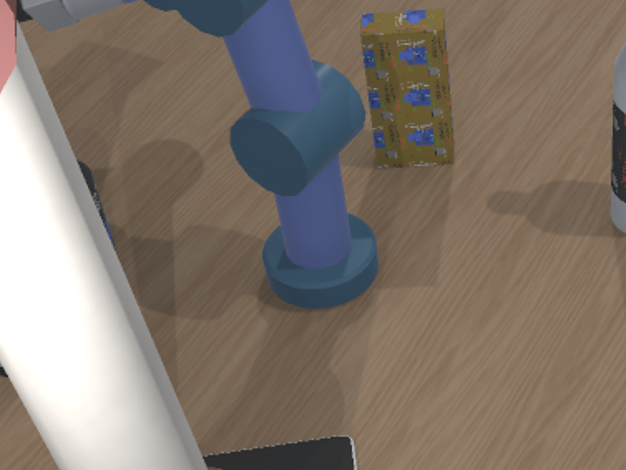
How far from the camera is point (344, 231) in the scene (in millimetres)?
1352

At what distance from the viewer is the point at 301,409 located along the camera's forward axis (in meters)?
1.278

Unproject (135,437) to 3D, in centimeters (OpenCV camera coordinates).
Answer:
(-10.2, 11.7, 80.2)

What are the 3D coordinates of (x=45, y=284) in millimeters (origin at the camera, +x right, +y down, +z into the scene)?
(-136, 25, 710)

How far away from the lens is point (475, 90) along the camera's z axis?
1597mm

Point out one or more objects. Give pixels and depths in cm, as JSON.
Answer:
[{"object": "box", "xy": [409, 87], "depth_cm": 143.8}]

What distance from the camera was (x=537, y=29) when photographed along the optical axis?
1.670 metres

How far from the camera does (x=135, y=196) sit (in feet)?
5.035

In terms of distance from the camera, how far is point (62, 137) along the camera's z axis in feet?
2.279

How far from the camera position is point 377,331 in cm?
133.8

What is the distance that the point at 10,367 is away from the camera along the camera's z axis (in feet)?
2.508
